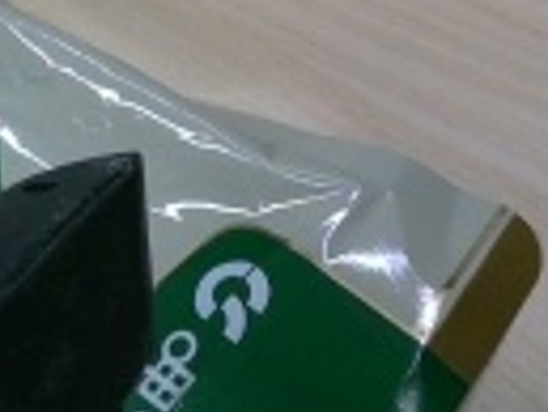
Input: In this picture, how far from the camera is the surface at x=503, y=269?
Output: The camera is 15.4 centimeters from the surface at x=503, y=269.
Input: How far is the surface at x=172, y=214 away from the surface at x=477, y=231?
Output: Estimated: 5.2 centimeters.
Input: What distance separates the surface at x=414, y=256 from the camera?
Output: 15.3 centimeters from the camera.
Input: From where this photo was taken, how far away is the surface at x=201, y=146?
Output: Around 16.7 centimeters.
